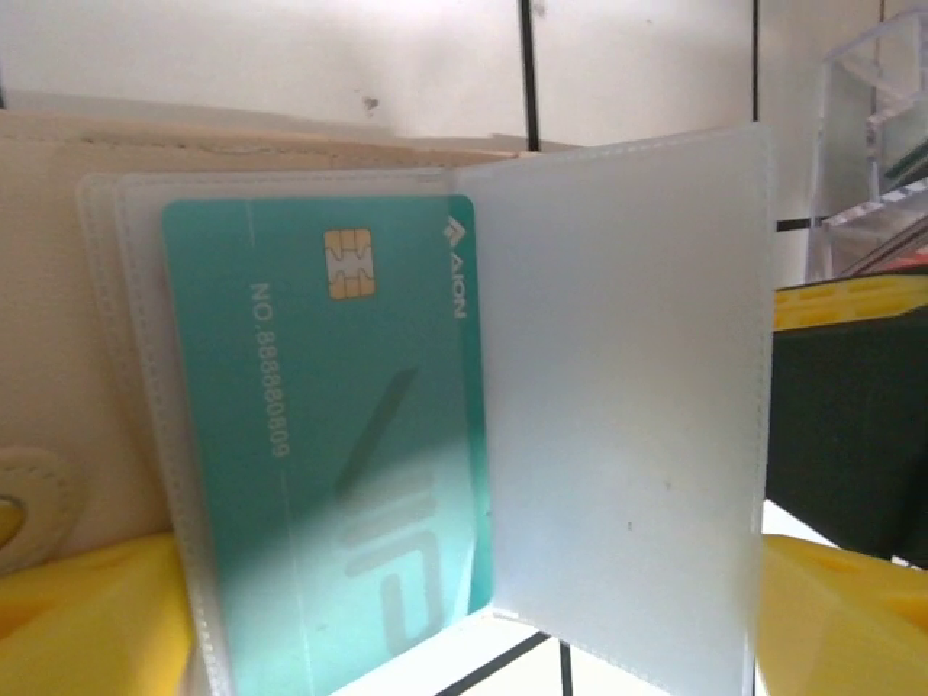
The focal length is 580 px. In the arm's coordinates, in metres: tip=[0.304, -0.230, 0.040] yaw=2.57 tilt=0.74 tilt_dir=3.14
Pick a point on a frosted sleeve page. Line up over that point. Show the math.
Frosted sleeve page: at (624, 392)
Going straight down, the gripper lands at: (407, 524)
Error right in the picture ~ 0.022 m
Error up in the picture ~ 0.027 m
Picture right, in the arm's axes = (cos(yaw), sin(yaw)) = (cos(2.57), sin(2.57)) = (-0.841, 0.541)
Picture up, in the arm's axes = (-sin(yaw), cos(yaw)) = (-0.541, -0.841)
Move = error right * picture right + error up * picture up = 0.022 * (-0.841, 0.541) + 0.027 * (-0.541, -0.841) = (-0.033, -0.011) m
Target = tip + move = (0.304, -0.230) + (-0.033, -0.011) = (0.271, -0.241) m
Distance to move = sqrt((-0.033)**2 + (-0.011)**2) = 0.035 m
Lined up before the move (within 0.02 m)? 0.035 >= 0.02, so no
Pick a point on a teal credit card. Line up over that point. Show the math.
Teal credit card: at (326, 435)
Going straight down, the gripper lands at: (407, 524)
Error right in the picture ~ -0.017 m
Error up in the picture ~ 0.020 m
Picture right, in the arm's axes = (cos(yaw), sin(yaw)) = (cos(2.57), sin(2.57)) = (-0.841, 0.541)
Picture up, in the arm's axes = (-sin(yaw), cos(yaw)) = (-0.541, -0.841)
Move = error right * picture right + error up * picture up = -0.017 * (-0.841, 0.541) + 0.020 * (-0.541, -0.841) = (0.003, -0.026) m
Target = tip + move = (0.304, -0.230) + (0.003, -0.026) = (0.307, -0.256) m
Distance to move = sqrt(0.003**2 + (-0.026)**2) = 0.026 m
Lined up before the move (within 0.02 m)? 0.026 >= 0.02, so no
